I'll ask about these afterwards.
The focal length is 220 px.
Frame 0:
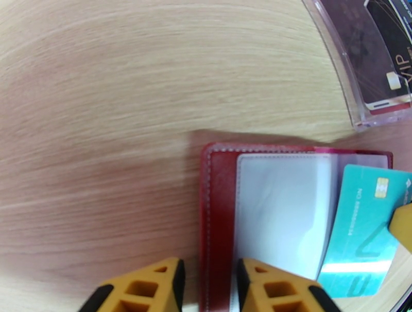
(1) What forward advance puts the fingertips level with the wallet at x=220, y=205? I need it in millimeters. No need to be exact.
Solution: 11 millimetres
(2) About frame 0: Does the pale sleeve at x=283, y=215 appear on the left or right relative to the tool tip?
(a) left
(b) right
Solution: (b)
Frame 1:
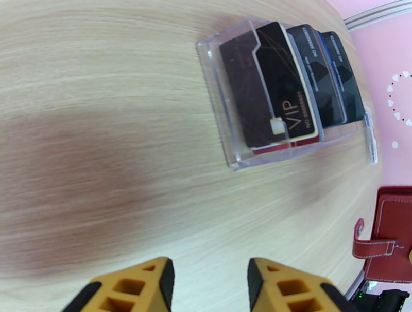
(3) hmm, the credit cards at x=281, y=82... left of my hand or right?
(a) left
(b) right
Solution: (b)
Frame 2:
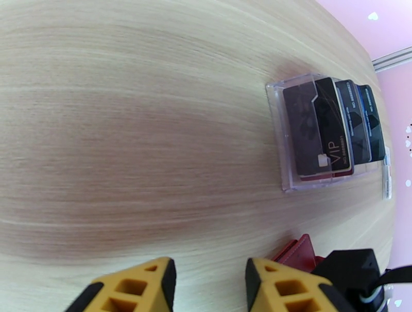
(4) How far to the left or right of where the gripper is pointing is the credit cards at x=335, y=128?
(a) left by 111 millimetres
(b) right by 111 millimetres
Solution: (b)
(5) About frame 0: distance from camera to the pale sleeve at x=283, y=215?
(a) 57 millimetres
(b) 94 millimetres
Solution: (b)
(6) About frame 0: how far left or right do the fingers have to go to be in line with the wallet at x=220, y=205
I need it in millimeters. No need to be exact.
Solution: right by 3 millimetres
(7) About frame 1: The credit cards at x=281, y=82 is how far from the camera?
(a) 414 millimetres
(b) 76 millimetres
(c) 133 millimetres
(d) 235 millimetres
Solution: (c)
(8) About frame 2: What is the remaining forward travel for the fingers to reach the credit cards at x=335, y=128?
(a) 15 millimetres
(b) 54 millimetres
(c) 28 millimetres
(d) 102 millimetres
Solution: (d)
